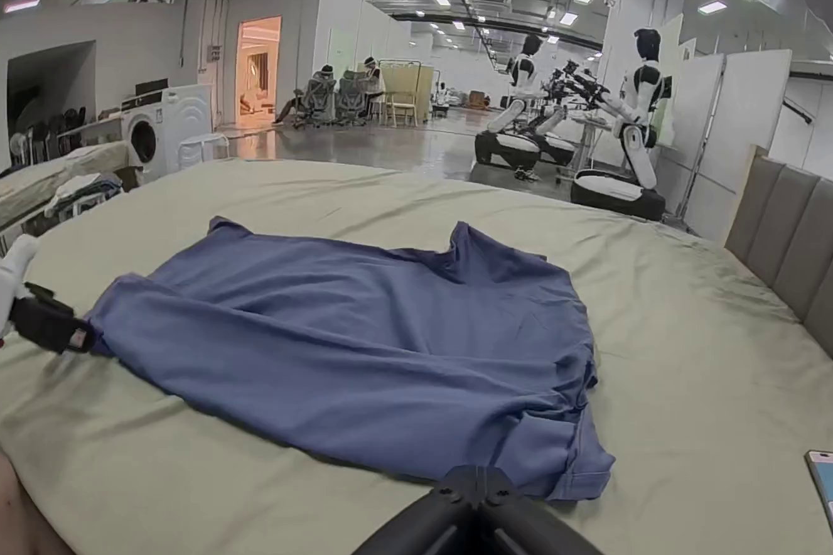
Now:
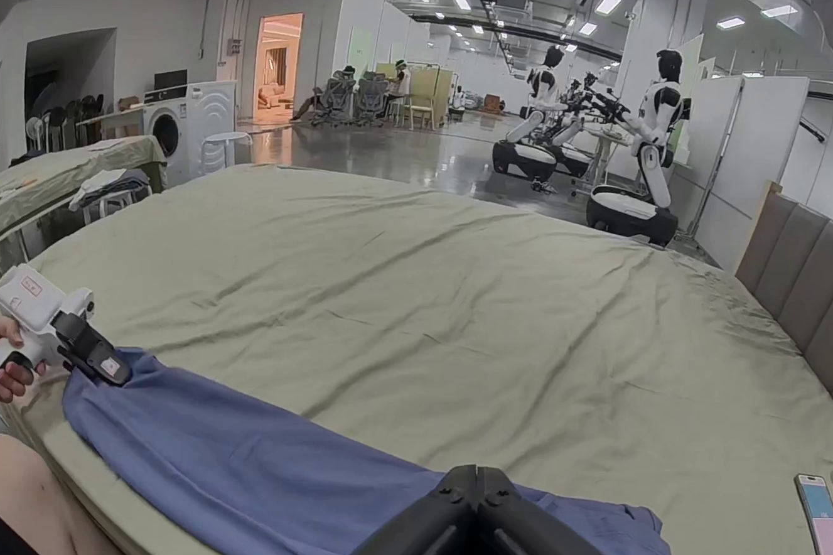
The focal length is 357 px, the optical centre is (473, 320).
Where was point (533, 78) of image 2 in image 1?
[512, 66]
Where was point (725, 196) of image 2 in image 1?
[712, 175]
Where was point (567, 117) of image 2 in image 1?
[549, 106]
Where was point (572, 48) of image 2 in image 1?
[554, 39]
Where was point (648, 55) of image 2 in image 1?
[626, 36]
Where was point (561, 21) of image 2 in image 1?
[541, 13]
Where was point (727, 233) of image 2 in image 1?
[715, 212]
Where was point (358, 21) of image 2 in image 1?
[336, 22]
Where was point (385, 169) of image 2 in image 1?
[366, 165]
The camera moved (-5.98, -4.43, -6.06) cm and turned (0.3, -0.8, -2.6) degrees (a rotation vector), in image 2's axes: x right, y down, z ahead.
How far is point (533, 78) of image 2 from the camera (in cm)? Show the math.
In image 1: (512, 66)
Lens distortion: too large to triangulate
Estimated depth ≈ 329.8 cm
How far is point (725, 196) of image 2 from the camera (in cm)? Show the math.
In image 1: (712, 175)
Lens distortion: too large to triangulate
Estimated depth ≈ 256.2 cm
